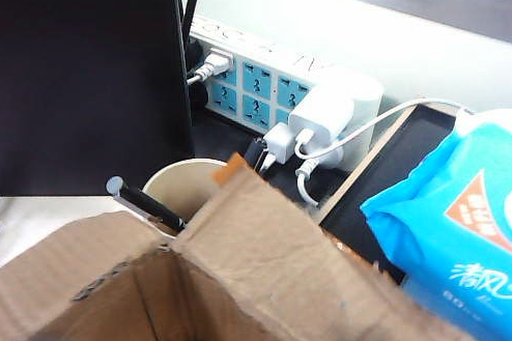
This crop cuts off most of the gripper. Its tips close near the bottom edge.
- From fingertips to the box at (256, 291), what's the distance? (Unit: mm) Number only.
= 123
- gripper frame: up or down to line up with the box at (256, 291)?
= down
